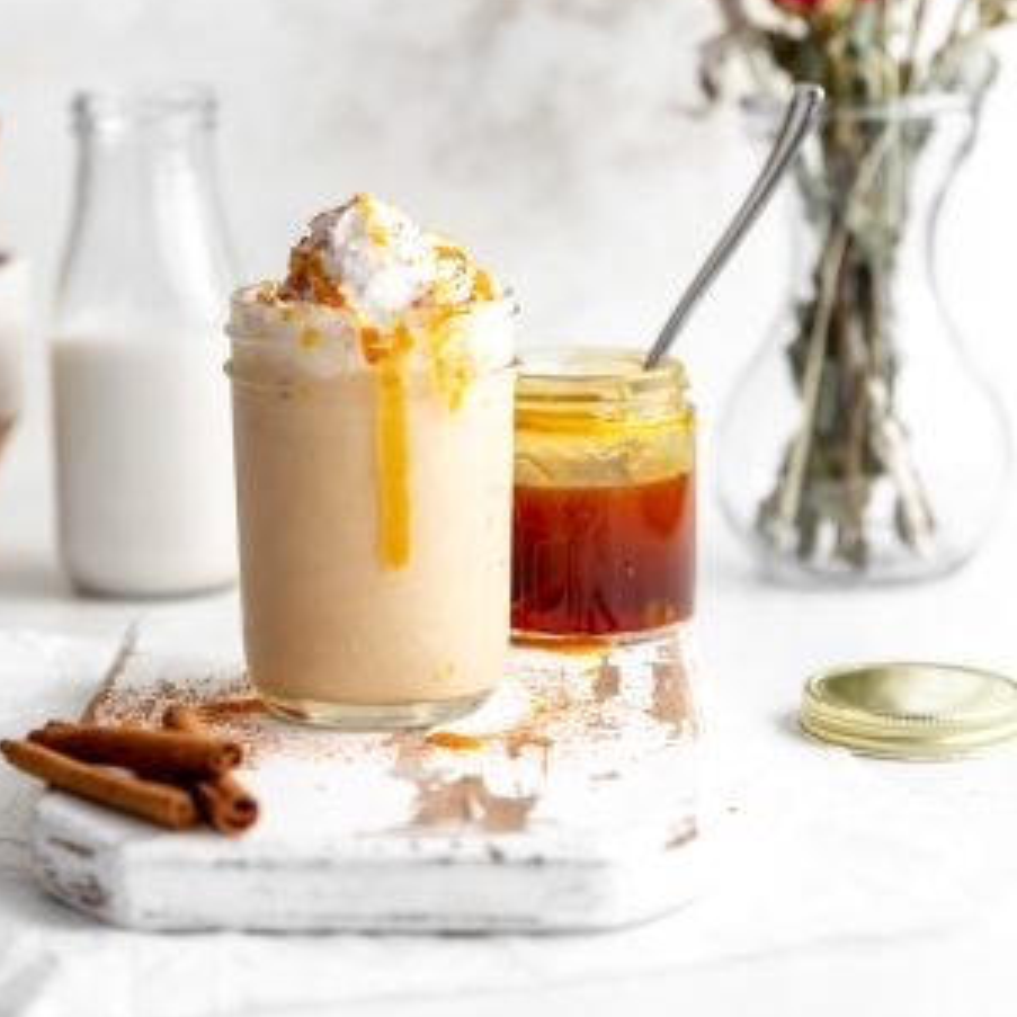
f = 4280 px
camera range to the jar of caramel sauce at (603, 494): 118.0 centimetres
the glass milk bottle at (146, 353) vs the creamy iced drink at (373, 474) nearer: the creamy iced drink
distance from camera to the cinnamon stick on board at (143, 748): 102.5 centimetres
